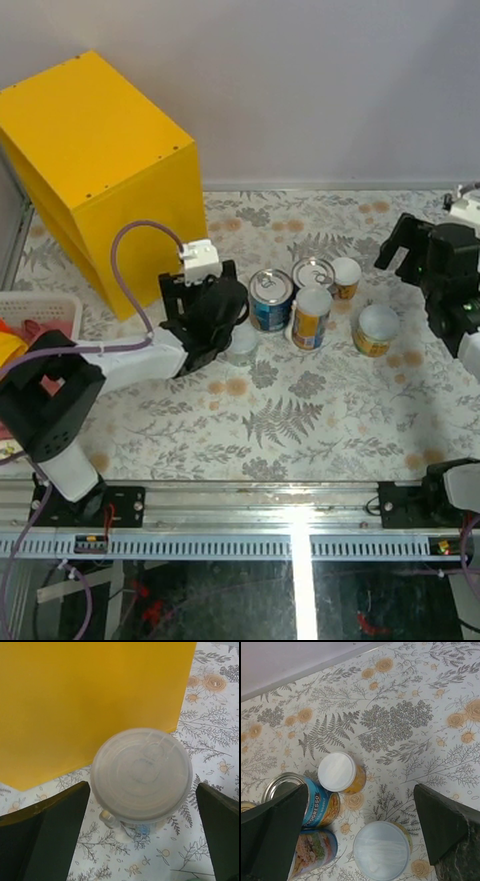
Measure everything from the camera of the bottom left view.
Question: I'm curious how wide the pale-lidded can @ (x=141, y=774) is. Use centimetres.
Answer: 6.4 centimetres

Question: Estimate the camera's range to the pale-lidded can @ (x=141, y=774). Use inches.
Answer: 4.9 inches

